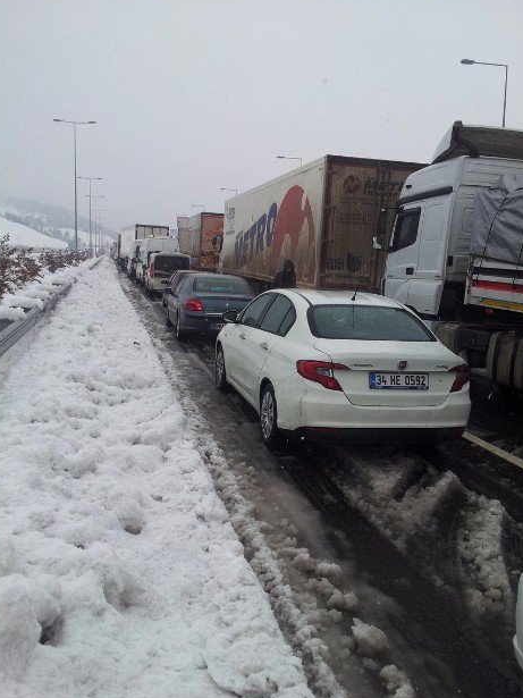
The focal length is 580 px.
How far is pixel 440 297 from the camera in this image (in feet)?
27.9

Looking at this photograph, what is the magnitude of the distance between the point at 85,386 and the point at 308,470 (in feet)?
10.3

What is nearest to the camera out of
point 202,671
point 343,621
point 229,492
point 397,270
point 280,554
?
point 202,671

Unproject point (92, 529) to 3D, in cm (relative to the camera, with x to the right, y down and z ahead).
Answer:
(-100, 107, 341)

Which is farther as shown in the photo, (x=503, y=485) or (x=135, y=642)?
(x=503, y=485)

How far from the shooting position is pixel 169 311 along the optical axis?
14.5 m

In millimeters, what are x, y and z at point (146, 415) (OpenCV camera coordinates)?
(-1219, 712, 6133)

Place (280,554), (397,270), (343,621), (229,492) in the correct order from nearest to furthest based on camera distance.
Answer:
(343,621), (280,554), (229,492), (397,270)

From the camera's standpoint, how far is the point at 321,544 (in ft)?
12.8

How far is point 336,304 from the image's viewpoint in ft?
19.2

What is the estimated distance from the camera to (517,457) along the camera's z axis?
5.84 m

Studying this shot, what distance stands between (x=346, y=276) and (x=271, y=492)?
8.11 metres

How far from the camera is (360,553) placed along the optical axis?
3788 millimetres

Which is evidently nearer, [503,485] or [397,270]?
[503,485]

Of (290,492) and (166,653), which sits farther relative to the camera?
(290,492)

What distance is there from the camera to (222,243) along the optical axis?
24288 millimetres

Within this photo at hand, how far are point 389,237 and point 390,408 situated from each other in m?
6.51

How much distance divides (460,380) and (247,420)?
262cm

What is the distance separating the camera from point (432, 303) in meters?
8.59

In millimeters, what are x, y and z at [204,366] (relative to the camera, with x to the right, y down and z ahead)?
(-998, 300, 10139)

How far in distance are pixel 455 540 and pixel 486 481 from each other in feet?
4.30

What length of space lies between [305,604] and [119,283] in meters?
32.8

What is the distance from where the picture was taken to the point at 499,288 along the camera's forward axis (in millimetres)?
7183
